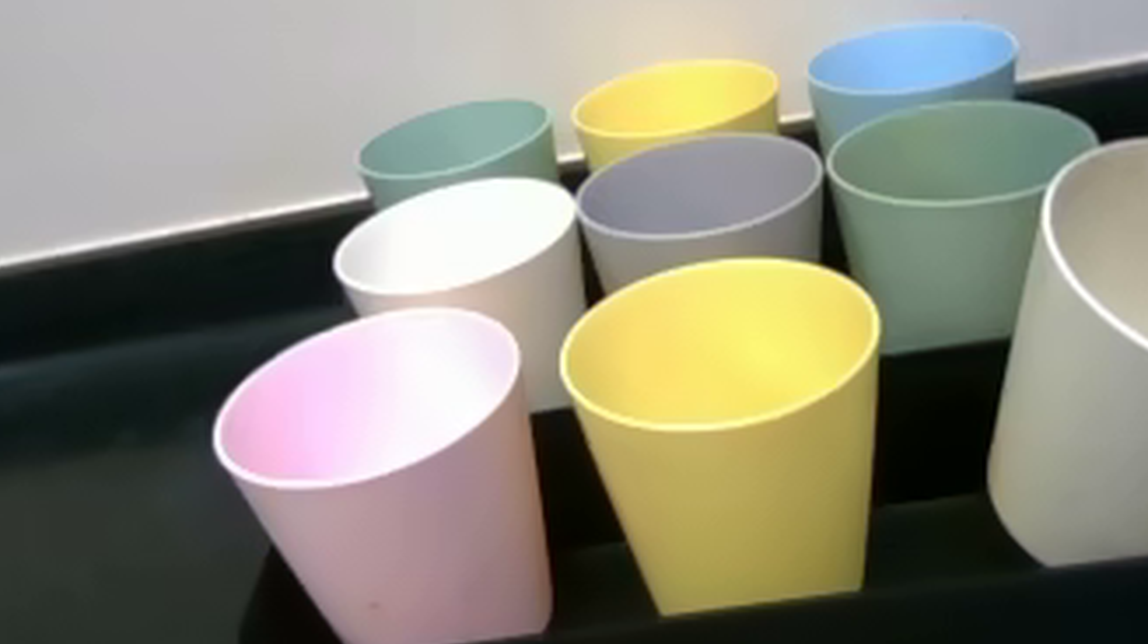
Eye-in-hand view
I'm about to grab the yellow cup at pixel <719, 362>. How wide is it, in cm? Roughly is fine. 6 cm.
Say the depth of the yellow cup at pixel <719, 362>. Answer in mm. 299 mm.
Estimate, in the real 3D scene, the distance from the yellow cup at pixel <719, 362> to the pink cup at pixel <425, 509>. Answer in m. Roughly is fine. 0.09 m.
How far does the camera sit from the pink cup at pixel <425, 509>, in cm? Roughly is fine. 26 cm.
